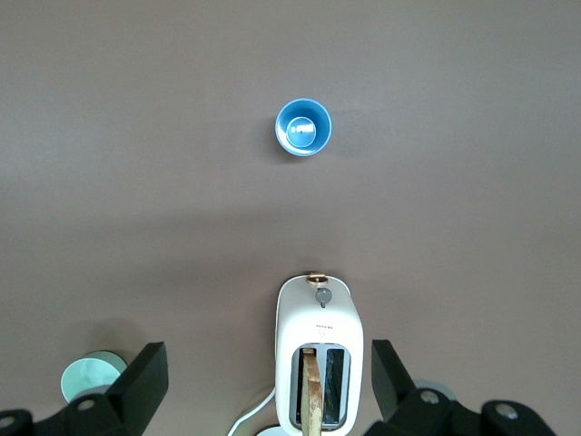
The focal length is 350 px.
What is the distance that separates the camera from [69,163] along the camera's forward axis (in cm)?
62.8

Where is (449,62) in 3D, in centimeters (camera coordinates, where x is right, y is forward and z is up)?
(27.0, 59.8, 27.0)

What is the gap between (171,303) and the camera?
0.680 meters

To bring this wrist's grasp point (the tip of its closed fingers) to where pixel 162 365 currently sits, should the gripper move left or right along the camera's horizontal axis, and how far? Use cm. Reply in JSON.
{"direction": "left", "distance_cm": 4.4}

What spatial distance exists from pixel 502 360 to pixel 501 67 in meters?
0.559

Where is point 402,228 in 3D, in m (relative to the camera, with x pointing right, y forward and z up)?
(0.204, 0.653, -0.017)

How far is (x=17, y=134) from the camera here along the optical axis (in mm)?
618

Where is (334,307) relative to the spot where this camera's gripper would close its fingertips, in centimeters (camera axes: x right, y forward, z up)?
(7.4, 36.7, -7.3)

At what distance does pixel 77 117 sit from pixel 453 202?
0.691 metres

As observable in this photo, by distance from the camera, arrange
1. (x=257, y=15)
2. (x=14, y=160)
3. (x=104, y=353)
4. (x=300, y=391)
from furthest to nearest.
(x=104, y=353), (x=14, y=160), (x=257, y=15), (x=300, y=391)

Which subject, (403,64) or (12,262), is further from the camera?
(12,262)

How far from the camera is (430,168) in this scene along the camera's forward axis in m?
0.632

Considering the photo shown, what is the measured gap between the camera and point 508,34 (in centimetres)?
59.0

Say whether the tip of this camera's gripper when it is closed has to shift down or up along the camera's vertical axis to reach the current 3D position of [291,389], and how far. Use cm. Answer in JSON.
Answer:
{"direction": "down", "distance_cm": 20.0}

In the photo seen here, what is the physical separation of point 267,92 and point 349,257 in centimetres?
33.3

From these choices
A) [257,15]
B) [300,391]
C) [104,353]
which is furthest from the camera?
[104,353]

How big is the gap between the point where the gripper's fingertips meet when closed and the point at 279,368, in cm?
40.9

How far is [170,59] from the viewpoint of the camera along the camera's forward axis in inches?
23.48

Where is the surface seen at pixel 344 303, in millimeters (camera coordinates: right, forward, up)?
(81, 550, -132)

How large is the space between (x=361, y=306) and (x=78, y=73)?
0.661 m

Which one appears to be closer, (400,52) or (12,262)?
(400,52)

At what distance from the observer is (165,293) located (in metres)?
0.676

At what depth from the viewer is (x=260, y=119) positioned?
0.616 m

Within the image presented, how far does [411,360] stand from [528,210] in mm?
364

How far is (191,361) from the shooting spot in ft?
2.306

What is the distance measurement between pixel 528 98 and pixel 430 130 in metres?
0.178

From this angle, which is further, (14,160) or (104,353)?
(104,353)
